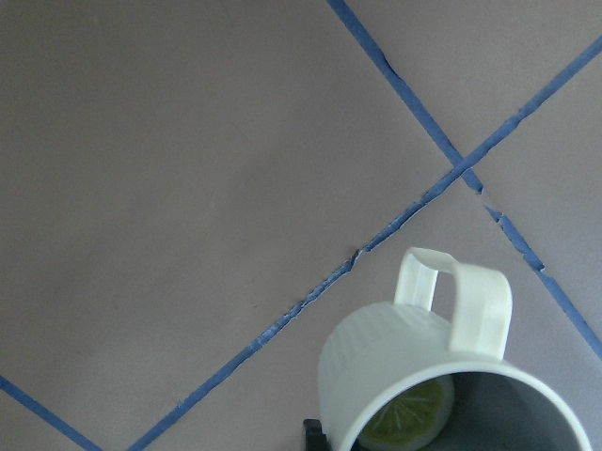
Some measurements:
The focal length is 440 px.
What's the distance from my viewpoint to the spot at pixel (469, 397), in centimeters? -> ~17.5 centimeters
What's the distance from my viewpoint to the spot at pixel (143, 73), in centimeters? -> ~31.1 centimeters
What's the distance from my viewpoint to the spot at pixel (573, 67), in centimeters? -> ~34.7 centimeters
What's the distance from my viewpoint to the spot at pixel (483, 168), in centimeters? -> ~35.9 centimeters
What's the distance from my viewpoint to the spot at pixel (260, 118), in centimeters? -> ~32.8 centimeters
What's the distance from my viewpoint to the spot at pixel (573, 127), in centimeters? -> ~35.9 centimeters
